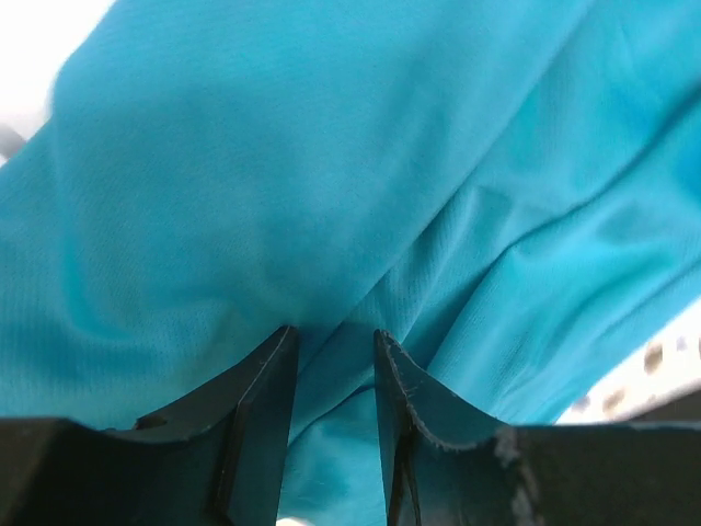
The distance between the lens and the spot at (480, 446) is 0.040m.
The 3D distance between the spot at (336, 256) and the spot at (653, 225) comes to 0.127m.
From the viewpoint of this photo, the spot at (653, 225) is 0.165m away.
The depth of the spot at (113, 95) is 0.101m.
In camera coordinates, the spot at (596, 119) has a depth of 0.145m.
The camera depth at the spot at (438, 115) is 0.125m.
From the viewpoint of this photo, the spot at (336, 256) is 0.135m away.
The distance between the lens and the spot at (164, 331) is 0.127m.
